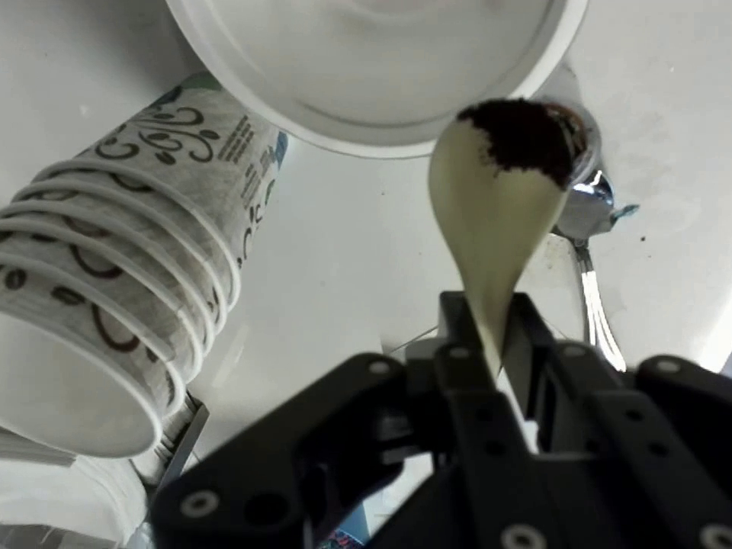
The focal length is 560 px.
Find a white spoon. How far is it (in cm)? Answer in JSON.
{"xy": [503, 155], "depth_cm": 14.9}
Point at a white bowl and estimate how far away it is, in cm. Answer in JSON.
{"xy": [357, 71], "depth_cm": 24.6}
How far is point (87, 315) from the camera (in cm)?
16.3
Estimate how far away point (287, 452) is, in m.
0.094
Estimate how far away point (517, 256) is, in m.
0.152
